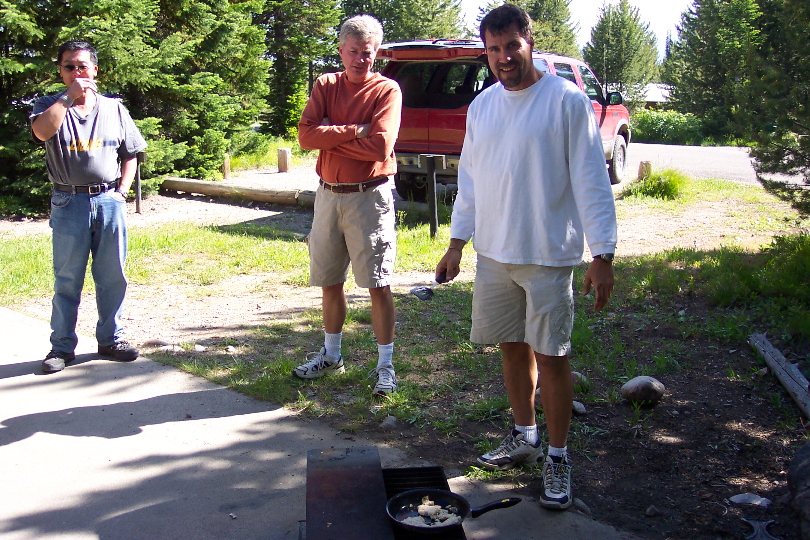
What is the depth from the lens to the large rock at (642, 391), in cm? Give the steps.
Opposite edges: (622, 385), (663, 393)
Physical size across the view ≈ 24.1 cm
Apparent size = √((663 − 622)² + (393 − 385)²) = 42 px
Focal length ≈ 660 px
Distance = focal length × physical size ÷ apparent size = 660 × 24.1 ÷ 42 = 378.7 cm
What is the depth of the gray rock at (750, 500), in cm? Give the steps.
Opposite edges: (730, 497), (770, 502)
Physical size across the view ≈ 18.0 cm
Apparent size = √((770 − 730)² + (502 − 497)²) = 40 px
Distance = focal length × physical size ÷ apparent size = 660 × 18.0 ÷ 40 = 297.0 cm
